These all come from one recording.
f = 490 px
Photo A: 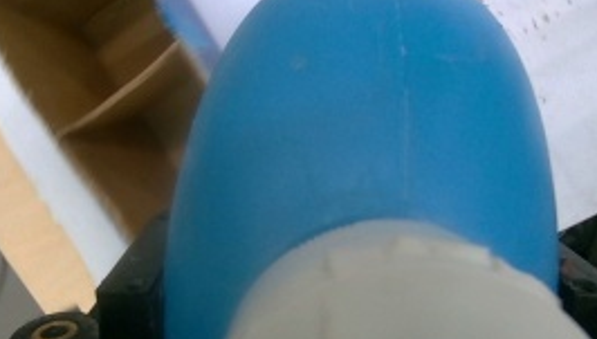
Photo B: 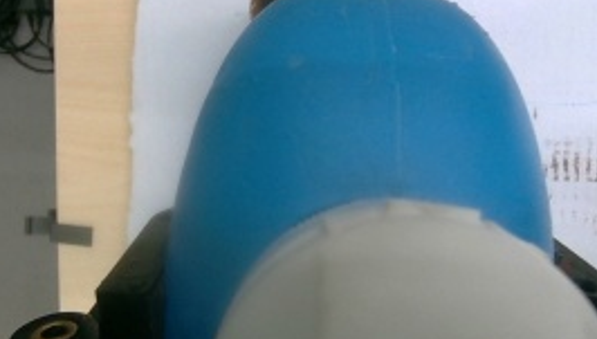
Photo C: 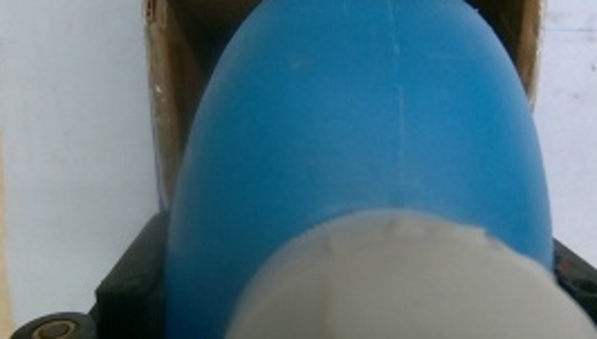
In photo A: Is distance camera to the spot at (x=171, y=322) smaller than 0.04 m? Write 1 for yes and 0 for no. 0
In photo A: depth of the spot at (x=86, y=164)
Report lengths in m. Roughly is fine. 0.31 m
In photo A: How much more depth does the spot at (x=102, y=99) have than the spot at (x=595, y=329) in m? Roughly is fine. 0.30 m
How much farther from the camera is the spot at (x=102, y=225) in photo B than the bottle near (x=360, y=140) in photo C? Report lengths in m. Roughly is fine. 0.43 m
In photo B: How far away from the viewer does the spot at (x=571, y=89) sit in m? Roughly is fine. 0.50 m
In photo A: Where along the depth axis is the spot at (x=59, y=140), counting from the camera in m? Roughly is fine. 0.30 m
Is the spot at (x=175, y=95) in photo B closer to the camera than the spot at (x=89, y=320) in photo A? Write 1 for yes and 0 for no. 0
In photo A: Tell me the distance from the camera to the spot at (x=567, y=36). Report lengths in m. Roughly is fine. 0.44 m
